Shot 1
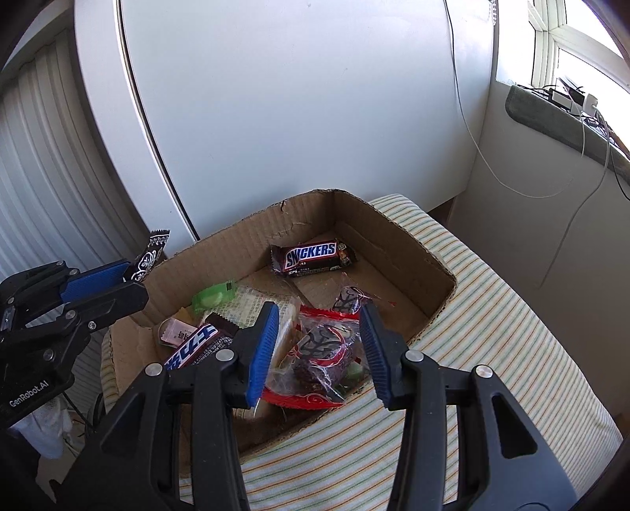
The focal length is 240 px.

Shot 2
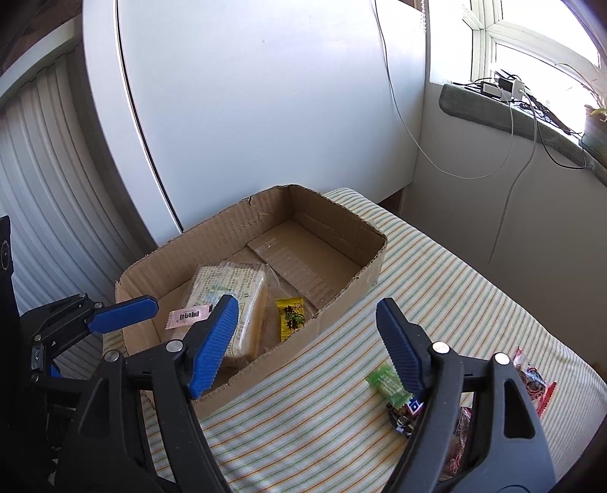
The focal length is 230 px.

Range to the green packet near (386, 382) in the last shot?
165 mm

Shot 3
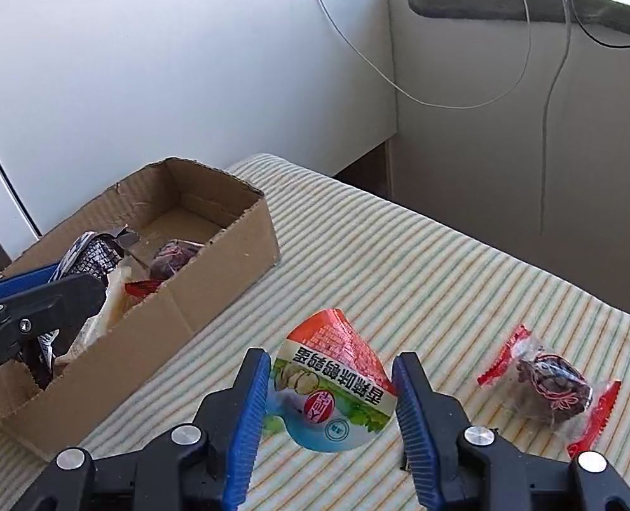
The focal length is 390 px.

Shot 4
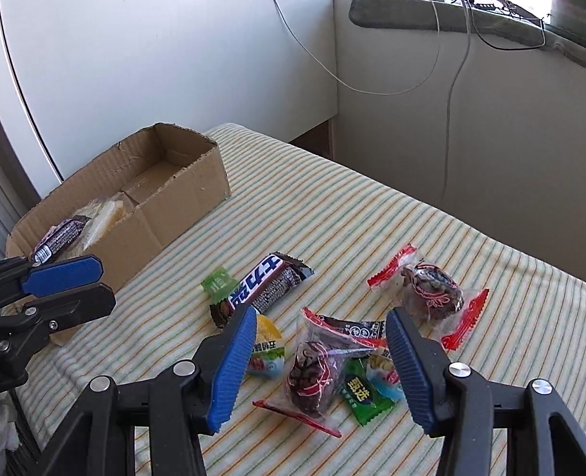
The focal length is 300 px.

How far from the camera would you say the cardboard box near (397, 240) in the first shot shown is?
202 mm

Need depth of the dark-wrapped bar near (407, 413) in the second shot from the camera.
135 mm

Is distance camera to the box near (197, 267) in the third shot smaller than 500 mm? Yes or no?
yes

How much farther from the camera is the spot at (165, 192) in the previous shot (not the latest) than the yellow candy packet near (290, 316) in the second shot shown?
168 mm

